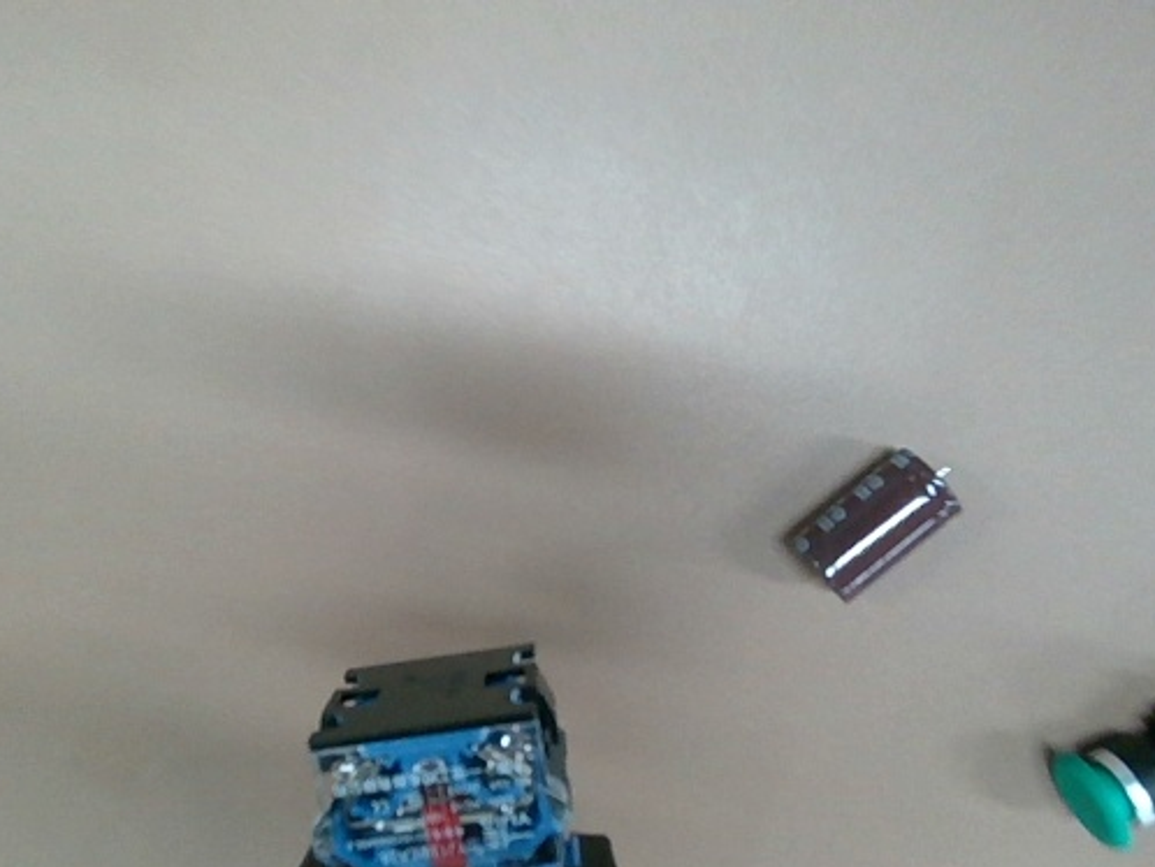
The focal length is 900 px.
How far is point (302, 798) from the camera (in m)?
0.372
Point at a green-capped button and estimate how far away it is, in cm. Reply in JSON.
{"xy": [1114, 793], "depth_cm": 32.9}
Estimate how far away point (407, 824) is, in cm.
14.2
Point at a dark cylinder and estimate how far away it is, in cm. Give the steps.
Location: (873, 522)
Opposite edges: (807, 573), (935, 469)
Apparent span = sqrt((935 - 807)^2 + (573 - 469)^2) = 165 px
Real span: about 5.5 cm
Distance = focal length * real span / apparent span = 900 * 5.5 / 165 = 30.0 cm
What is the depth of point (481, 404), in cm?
32.4
